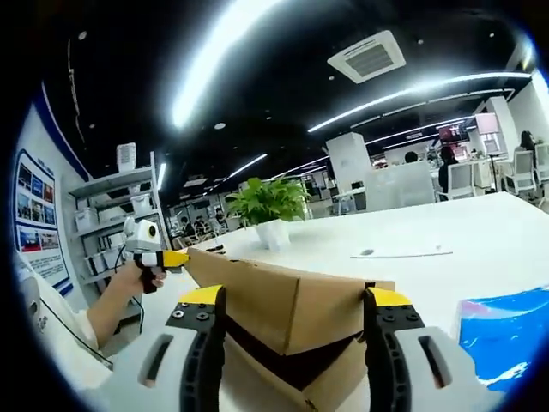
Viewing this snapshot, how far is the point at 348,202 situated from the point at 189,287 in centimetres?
420.4

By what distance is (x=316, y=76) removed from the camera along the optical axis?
2.151m

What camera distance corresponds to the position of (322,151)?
5.380m

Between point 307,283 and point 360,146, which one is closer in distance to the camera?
point 307,283

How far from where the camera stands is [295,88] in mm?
2426

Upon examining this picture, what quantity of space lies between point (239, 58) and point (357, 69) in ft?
5.192

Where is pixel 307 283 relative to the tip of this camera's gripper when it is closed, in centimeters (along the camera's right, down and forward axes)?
(-0.3, -2.0, -4.7)

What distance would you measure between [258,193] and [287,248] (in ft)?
0.871

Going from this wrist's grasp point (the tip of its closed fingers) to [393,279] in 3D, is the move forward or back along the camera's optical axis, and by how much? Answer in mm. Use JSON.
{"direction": "forward", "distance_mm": 177}

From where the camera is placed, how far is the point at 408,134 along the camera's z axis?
4.532 m

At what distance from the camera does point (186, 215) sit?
209.10 inches

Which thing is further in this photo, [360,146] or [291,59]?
[360,146]

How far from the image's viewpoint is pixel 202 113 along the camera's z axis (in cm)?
240.4

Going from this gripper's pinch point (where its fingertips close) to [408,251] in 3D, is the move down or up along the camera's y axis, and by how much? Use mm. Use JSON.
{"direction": "down", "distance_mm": 55}

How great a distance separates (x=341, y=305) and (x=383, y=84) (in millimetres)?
3670

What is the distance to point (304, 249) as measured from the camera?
26.94 inches

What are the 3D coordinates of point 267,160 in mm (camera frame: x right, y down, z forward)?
(-697, -1522, 5515)

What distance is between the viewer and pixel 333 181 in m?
5.420

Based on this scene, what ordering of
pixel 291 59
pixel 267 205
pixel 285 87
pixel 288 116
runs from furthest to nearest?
pixel 288 116, pixel 285 87, pixel 291 59, pixel 267 205

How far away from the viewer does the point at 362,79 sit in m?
2.104

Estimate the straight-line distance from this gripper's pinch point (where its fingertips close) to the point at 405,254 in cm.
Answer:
39.0

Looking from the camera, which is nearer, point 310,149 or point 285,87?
point 285,87

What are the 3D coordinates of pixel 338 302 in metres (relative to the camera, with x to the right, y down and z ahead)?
(0.029, 0.054, 0.093)

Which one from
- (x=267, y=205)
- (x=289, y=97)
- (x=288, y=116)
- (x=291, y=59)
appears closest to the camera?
(x=267, y=205)

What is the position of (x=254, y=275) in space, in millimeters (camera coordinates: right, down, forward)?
(-22, 41, 106)

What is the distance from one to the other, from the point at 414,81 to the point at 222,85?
3372 mm

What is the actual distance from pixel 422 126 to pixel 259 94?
5.123 m
